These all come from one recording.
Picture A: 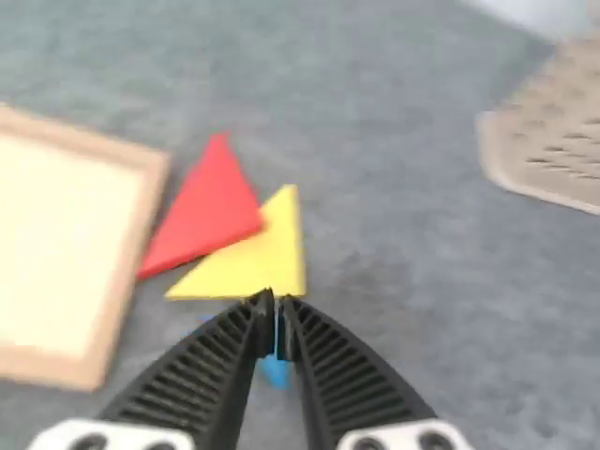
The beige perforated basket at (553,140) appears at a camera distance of 27cm.
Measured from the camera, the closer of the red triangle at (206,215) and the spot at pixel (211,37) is the red triangle at (206,215).
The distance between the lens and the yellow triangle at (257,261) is 22cm.
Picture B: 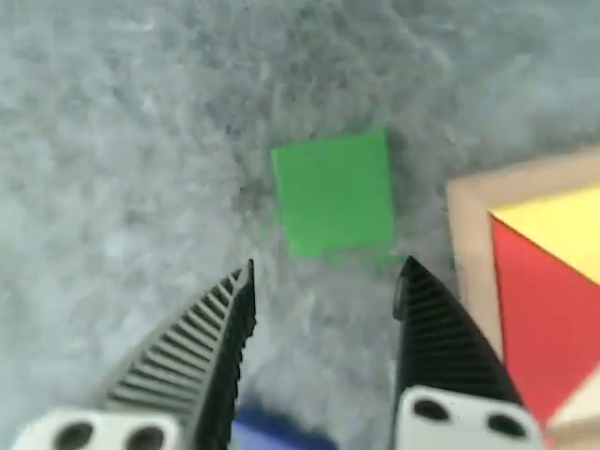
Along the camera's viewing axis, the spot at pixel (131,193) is 14cm out.
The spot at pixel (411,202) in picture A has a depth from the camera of 27cm.
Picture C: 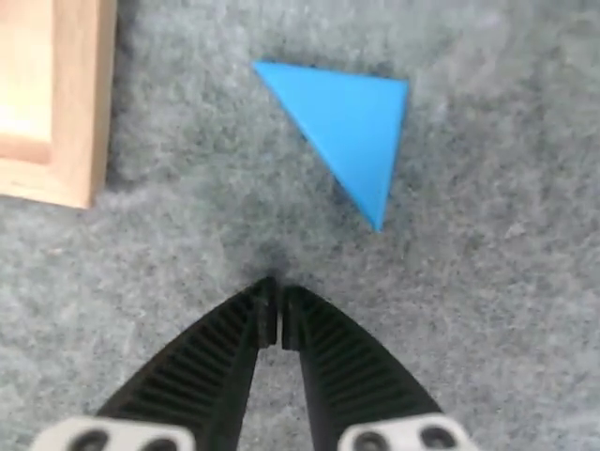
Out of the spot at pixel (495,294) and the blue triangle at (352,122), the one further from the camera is the spot at pixel (495,294).
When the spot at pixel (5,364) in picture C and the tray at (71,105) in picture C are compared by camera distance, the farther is the spot at pixel (5,364) in picture C.
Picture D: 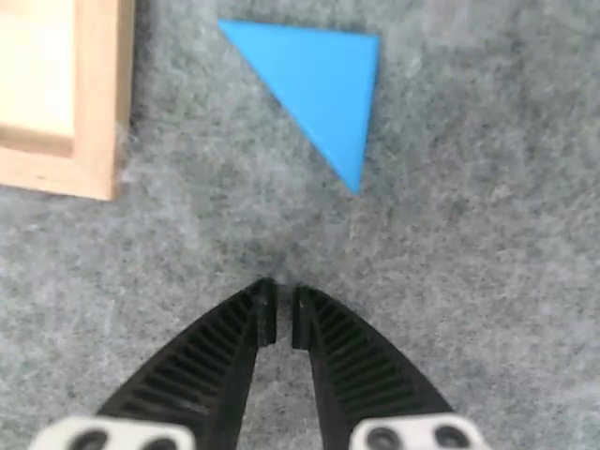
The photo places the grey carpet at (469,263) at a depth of 12cm.
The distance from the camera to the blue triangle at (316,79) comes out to 9cm.
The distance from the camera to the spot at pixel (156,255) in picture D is 11cm.
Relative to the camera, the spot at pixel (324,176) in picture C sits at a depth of 11cm.
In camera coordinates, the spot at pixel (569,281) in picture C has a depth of 12cm.
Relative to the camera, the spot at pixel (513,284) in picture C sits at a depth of 12cm.
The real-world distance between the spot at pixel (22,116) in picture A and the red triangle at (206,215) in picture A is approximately 10cm.
